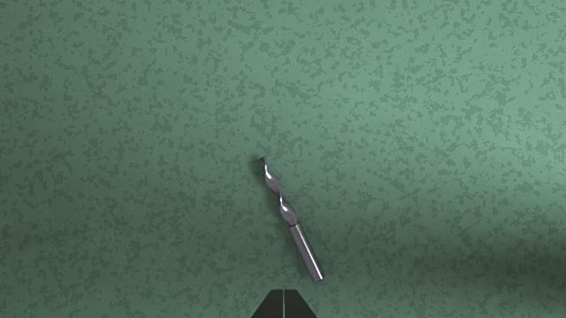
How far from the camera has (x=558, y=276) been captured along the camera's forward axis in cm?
27.1

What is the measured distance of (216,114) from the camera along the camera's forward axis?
0.934 ft

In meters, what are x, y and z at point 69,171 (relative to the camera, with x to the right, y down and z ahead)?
(-0.197, 0.012, 0.286)

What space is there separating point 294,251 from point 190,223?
0.317 feet

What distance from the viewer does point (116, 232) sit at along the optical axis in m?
0.283

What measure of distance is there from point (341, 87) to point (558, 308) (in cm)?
26.9

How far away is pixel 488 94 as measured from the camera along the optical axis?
0.278 meters

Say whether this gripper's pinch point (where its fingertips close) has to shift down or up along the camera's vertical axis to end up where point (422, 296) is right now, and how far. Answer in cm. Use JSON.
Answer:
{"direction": "down", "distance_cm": 6.3}

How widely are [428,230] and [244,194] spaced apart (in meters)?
0.167

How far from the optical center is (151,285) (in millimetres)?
280

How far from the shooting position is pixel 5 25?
29.3cm

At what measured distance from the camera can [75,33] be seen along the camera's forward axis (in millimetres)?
291

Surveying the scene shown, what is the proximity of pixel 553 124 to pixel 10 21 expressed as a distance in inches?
19.99

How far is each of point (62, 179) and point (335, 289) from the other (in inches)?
10.56

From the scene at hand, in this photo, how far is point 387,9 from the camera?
0.931ft

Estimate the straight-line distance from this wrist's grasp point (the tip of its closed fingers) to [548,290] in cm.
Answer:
27.5

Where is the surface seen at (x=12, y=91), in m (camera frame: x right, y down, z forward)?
(-0.253, -0.063, 0.291)

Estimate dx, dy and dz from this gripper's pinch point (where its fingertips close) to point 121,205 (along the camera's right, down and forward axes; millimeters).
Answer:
(-148, -15, 151)

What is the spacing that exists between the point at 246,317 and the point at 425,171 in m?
0.206

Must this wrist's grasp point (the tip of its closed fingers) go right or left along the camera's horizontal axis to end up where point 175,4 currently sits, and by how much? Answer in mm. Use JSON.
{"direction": "left", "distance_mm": 100}

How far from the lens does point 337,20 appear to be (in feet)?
0.934

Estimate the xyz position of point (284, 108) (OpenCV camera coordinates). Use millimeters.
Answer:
(1, -46, 283)
